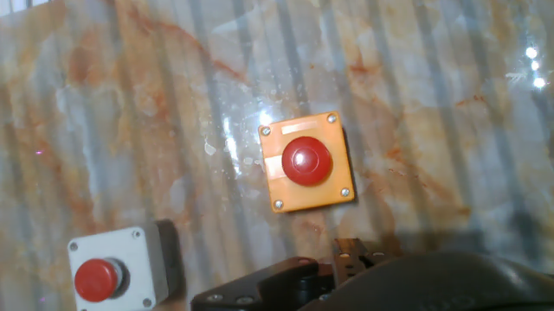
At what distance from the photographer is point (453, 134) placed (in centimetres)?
38.9

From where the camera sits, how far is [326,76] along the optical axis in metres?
0.404

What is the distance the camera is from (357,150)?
0.397 meters

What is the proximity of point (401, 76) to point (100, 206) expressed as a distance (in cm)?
34.1

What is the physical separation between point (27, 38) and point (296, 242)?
37.1cm

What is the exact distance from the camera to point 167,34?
1.381 ft

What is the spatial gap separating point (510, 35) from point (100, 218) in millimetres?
458

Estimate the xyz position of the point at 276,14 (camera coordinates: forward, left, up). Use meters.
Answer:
(0.412, 0.006, 0.150)

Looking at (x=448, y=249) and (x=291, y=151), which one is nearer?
(x=291, y=151)

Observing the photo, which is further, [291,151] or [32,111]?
[32,111]

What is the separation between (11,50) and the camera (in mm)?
436

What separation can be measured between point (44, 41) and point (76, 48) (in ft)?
0.127

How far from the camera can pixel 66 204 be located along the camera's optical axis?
1.379 feet

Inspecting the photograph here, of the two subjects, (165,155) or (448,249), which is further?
(165,155)

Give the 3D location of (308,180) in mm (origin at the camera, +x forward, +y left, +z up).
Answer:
(317, -21, -19)

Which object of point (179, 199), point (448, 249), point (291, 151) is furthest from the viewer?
point (179, 199)

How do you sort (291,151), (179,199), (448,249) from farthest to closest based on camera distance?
(179,199) → (448,249) → (291,151)

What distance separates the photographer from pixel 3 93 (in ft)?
1.422

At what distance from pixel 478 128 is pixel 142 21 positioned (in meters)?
0.366

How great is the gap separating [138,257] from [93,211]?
0.371 ft

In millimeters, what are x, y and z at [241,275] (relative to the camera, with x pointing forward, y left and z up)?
(399, 41, -120)

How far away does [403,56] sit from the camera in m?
0.398

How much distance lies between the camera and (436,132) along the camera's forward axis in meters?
0.391
